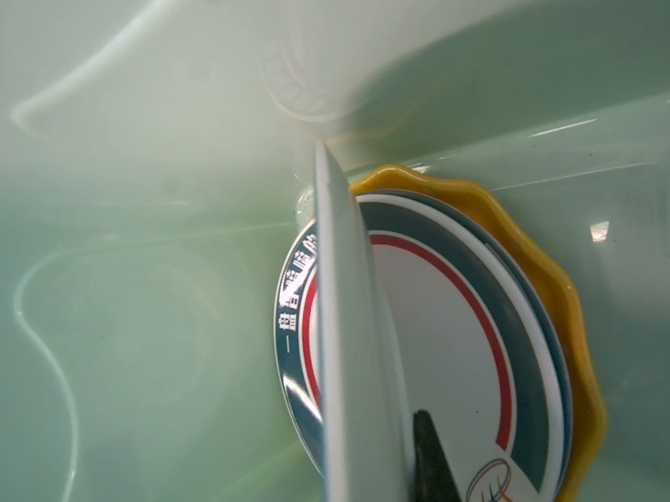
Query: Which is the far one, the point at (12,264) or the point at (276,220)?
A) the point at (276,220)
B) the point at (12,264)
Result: A) the point at (276,220)
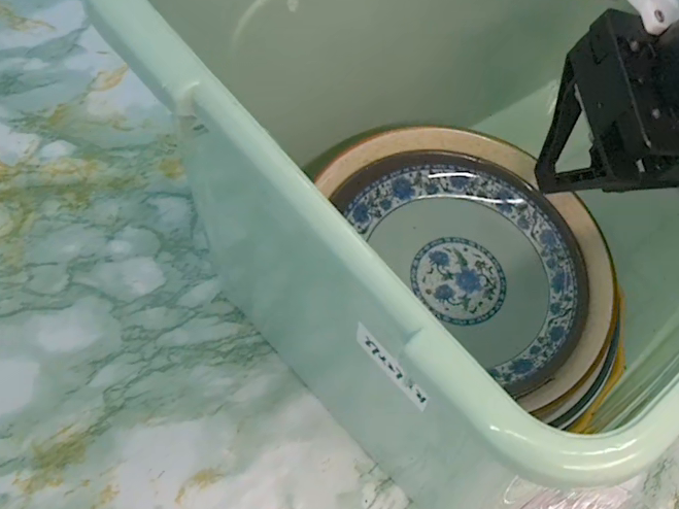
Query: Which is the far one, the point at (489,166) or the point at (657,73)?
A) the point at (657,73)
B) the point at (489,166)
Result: B) the point at (489,166)
